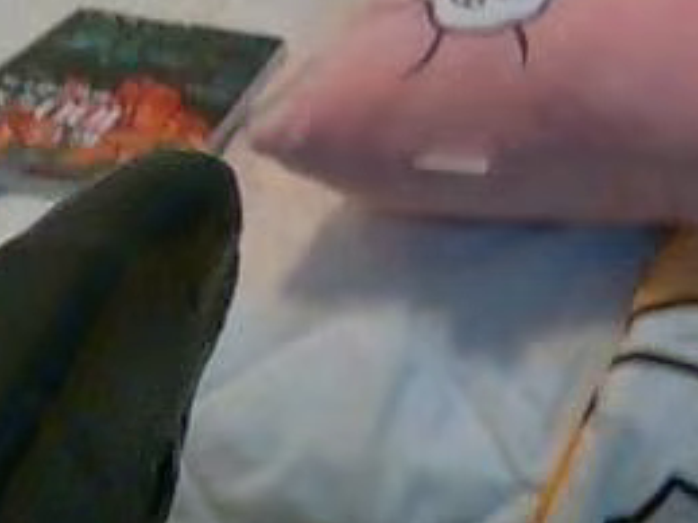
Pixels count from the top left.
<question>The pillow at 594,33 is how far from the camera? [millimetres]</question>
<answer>~404 millimetres</answer>
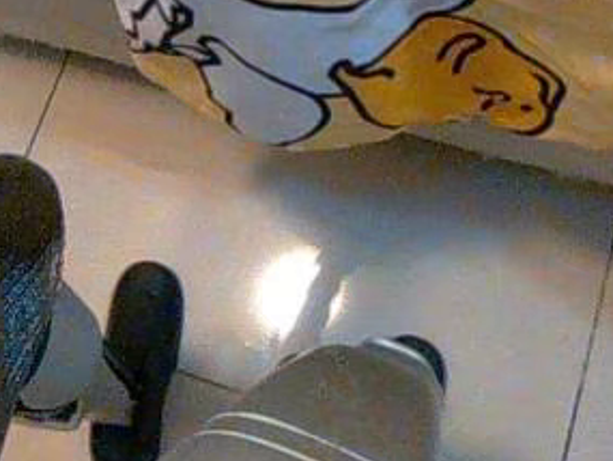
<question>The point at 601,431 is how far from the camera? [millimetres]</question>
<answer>~701 millimetres</answer>
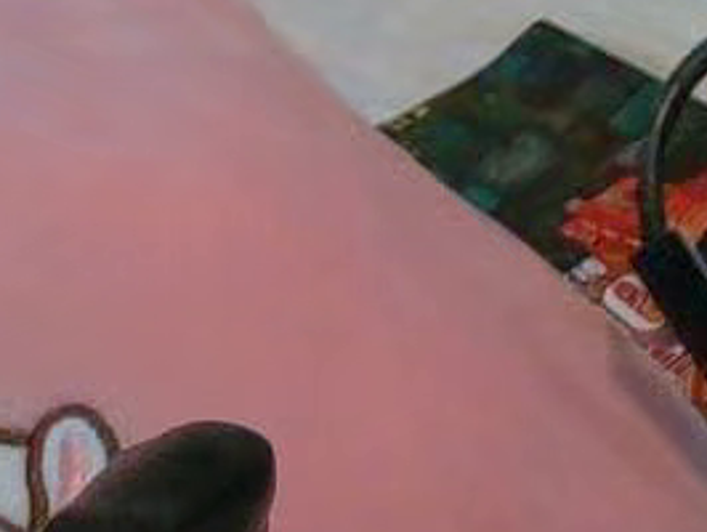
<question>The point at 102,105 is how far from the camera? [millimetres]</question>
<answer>~255 millimetres</answer>
